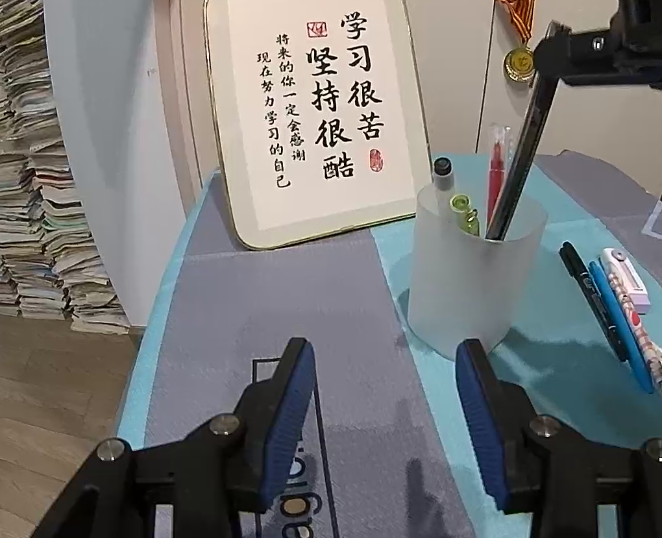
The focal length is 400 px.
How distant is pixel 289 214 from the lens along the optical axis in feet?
1.109

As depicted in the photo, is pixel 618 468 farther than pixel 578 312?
No

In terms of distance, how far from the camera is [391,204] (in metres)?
0.363

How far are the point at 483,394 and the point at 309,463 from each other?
0.135 meters

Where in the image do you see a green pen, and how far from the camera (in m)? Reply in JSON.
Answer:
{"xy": [464, 209], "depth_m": 0.176}

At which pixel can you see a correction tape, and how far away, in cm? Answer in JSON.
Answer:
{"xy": [625, 276], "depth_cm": 27.1}

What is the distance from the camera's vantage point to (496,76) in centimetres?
59.4

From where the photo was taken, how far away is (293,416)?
3.82 inches

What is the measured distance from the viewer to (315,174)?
1.109 feet

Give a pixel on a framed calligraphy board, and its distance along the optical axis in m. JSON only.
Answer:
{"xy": [317, 110], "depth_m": 0.326}

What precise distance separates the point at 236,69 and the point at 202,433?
11.95 inches

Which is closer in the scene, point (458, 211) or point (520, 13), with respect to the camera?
point (458, 211)

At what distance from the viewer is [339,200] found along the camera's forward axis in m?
0.348

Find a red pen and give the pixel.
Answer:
(496, 168)

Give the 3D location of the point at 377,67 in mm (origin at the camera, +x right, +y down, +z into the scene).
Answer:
(38, -185, 333)

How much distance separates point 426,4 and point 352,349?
56.0cm

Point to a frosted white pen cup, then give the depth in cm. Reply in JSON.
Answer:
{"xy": [476, 280], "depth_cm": 19.8}

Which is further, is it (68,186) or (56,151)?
(68,186)

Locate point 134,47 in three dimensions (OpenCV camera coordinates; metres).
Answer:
(-0.325, -0.338, 0.502)

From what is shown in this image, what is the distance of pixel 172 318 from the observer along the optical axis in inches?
10.89

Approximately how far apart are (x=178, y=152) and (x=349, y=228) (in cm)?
44.2

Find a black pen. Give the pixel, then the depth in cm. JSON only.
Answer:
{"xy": [589, 295], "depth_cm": 27.1}

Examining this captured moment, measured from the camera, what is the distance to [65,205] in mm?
780
